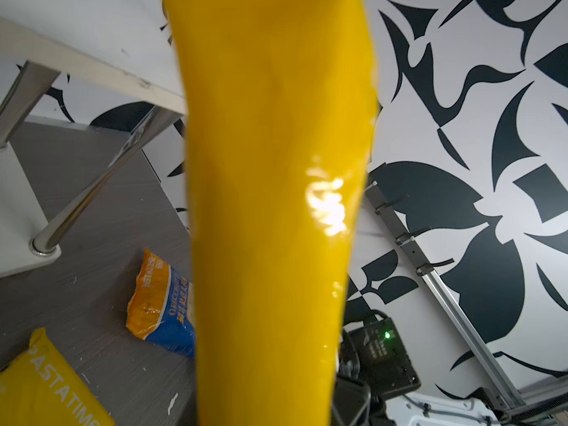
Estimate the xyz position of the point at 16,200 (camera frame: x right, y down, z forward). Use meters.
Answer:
(-0.358, -0.015, 0.329)

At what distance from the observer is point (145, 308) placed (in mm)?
428

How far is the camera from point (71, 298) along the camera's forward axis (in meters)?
0.390

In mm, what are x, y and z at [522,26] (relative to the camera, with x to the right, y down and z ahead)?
(450, -334, 576)

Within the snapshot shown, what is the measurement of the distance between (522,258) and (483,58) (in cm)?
38.9

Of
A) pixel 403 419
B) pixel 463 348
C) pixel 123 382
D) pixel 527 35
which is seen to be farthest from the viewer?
pixel 463 348

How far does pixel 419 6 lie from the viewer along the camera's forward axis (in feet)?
1.999

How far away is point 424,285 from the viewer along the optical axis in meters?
0.681

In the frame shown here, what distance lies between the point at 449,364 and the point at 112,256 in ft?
2.518

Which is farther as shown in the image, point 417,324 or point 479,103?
point 417,324

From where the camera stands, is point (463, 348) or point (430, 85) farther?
point (463, 348)

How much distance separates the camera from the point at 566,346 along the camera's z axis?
2.065ft

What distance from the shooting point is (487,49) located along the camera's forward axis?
59.3 centimetres

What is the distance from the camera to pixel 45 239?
12.49 inches

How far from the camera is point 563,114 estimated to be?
58.1cm

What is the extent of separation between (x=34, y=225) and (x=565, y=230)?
0.917 m

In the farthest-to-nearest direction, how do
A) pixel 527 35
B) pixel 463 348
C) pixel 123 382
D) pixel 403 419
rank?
pixel 463 348 → pixel 527 35 → pixel 123 382 → pixel 403 419

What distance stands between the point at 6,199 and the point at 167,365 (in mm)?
348

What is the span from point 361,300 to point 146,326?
1.664 ft

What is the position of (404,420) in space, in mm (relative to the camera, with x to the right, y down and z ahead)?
(131, 217, 332)

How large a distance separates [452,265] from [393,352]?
0.476 meters

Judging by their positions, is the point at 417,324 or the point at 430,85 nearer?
the point at 430,85

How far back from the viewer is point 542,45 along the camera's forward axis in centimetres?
57.3
